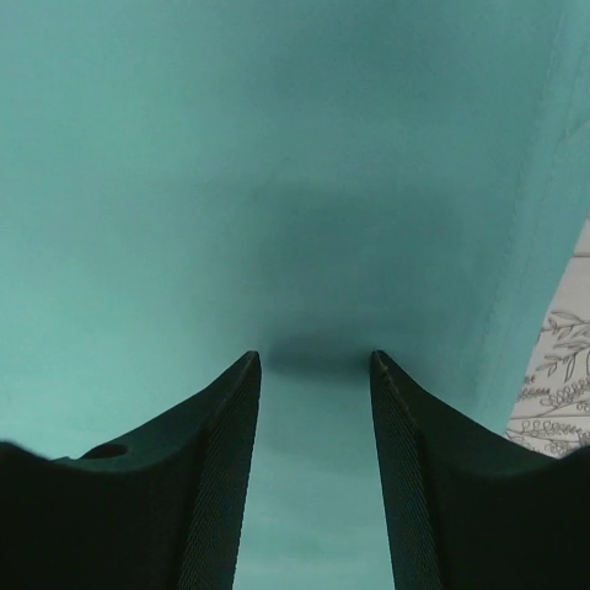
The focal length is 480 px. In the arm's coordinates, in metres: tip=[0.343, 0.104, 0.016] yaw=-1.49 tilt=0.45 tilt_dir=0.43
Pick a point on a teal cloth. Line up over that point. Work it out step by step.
Teal cloth: at (172, 184)
Going straight down, the gripper lands at: (317, 352)
Gap right in the image ≈ -0.041 m
Gap up in the image ≈ 0.052 m
Image right, in the arm's axes = (cos(yaw), sin(yaw)) = (cos(-1.49), sin(-1.49)) = (0.081, -0.997)
Image up, in the arm's axes = (-sin(yaw), cos(yaw)) = (0.997, 0.081)
Move = gap right × image right + gap up × image up = -0.041 × (0.081, -0.997) + 0.052 × (0.997, 0.081) = (0.049, 0.045) m
Goal = tip + move = (0.343, 0.104) + (0.049, 0.045) = (0.392, 0.149) m
Distance to move = √(0.049² + 0.045²) = 0.067 m
Already lined up (within 0.02 m)? 0.067 ≥ 0.02, so no
